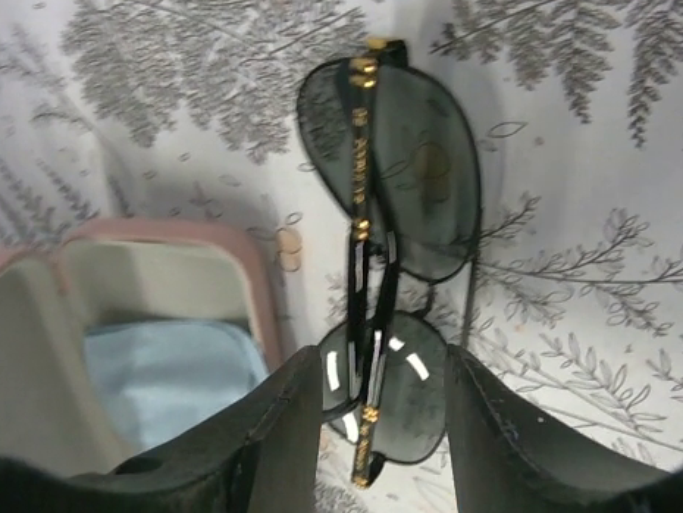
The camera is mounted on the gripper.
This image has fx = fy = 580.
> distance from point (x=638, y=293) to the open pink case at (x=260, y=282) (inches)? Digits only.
5
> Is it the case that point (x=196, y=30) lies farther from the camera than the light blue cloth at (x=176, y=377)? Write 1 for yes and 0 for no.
0
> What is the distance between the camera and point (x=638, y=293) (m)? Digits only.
0.14
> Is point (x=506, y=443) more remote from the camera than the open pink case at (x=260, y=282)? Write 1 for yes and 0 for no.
0
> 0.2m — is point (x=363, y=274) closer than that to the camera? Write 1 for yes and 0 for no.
1
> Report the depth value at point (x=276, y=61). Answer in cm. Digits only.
16
